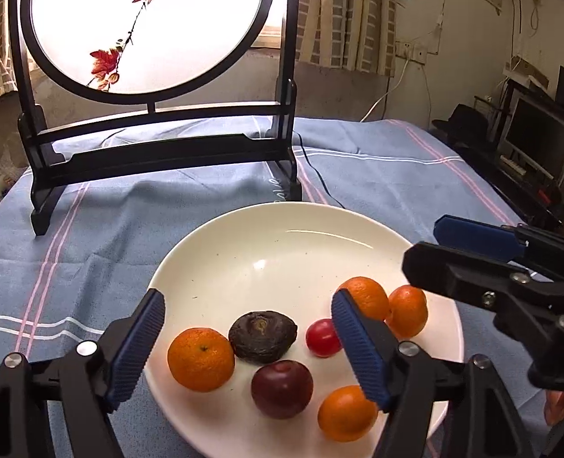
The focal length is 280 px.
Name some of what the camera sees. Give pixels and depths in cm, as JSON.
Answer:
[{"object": "white glossy plate", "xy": [234, 251], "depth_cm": 25.5}, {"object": "round screen", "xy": [152, 8], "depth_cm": 20.4}]

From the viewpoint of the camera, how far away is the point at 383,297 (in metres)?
0.193

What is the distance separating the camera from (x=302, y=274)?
252mm

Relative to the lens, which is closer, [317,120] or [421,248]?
[421,248]

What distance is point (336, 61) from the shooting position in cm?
76.0

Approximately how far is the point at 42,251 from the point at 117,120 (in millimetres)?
182

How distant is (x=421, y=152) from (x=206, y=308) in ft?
1.778

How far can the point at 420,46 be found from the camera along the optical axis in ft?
3.013

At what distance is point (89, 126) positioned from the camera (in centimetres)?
26.0

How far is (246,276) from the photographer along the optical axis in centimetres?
24.2

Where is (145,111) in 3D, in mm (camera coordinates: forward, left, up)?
(284, 162, 143)

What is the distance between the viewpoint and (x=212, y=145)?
33.8 centimetres

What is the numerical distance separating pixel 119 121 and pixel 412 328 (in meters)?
0.368

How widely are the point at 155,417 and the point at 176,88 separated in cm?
32.7

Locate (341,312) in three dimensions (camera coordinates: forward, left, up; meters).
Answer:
(0.111, -0.025, -0.035)

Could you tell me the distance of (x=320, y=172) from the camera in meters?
0.415

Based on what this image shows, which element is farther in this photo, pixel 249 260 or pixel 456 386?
pixel 249 260

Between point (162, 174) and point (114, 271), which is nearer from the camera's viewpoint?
point (114, 271)
